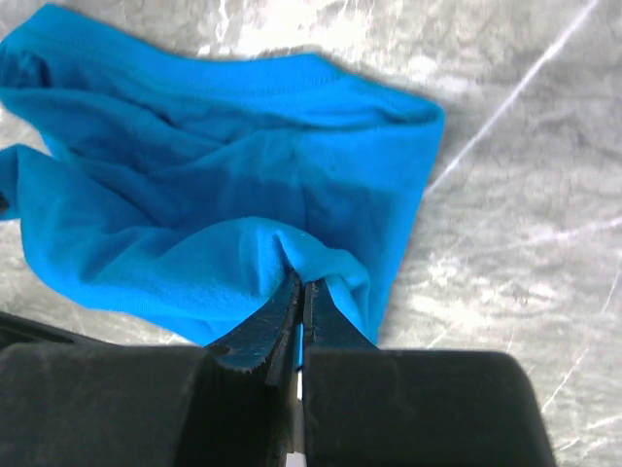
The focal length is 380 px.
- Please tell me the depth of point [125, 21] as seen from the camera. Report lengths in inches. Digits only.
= 7.2
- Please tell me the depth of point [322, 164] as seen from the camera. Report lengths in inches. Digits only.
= 7.3
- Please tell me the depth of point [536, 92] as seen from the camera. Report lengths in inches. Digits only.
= 6.2
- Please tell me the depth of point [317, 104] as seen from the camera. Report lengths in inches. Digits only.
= 6.8
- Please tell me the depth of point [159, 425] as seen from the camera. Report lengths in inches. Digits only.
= 1.2
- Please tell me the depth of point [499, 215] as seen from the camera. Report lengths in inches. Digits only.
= 7.7
